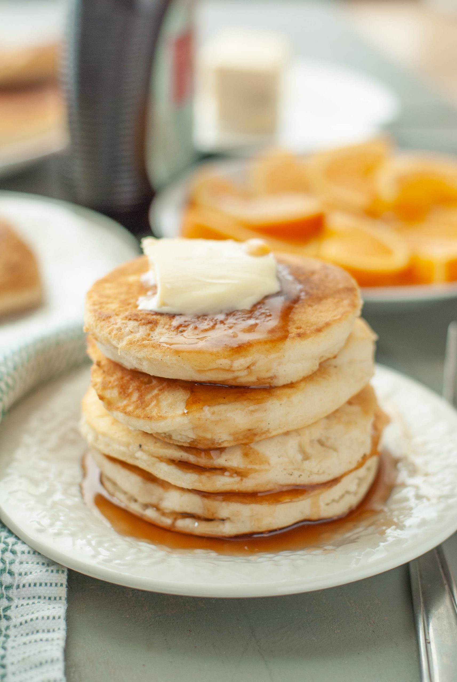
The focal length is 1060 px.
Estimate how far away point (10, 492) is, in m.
0.37
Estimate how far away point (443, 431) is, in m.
0.41
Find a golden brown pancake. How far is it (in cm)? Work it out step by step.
Pixel: (243, 461)
Opposite edges: (90, 447), (370, 449)
Size in pixels = sqrt((370 - 90)^2 + (449 - 447)^2) = 280 px
Actual size: about 9.8 cm
Depth = focal length * actual size / size in pixels = 1060 * 9.8 / 280 = 37.1 cm
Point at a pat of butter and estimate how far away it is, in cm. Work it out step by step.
Pixel: (207, 275)
Opposite edges: (142, 278), (275, 273)
Size in pixels = sqrt((275 - 142)^2 + (278 - 273)^2) = 133 px
Actual size: about 4.7 cm
Depth = focal length * actual size / size in pixels = 1060 * 4.7 / 133 = 37.5 cm
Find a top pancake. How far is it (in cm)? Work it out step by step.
Pixel: (228, 335)
Opposite edges: (91, 333), (353, 323)
Size in pixels = sqrt((353 - 91)^2 + (333 - 323)^2) = 262 px
Actual size: about 8.9 cm
Depth = focal length * actual size / size in pixels = 1060 * 8.9 / 262 = 36.0 cm
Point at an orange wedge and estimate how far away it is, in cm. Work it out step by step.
Pixel: (236, 232)
Opposite edges: (184, 218), (318, 251)
Size in pixels = sqrt((318 - 184)^2 + (251 - 218)^2) = 138 px
Actual size: about 7.4 cm
Depth = focal length * actual size / size in pixels = 1060 * 7.4 / 138 = 56.8 cm
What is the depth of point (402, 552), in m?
0.35
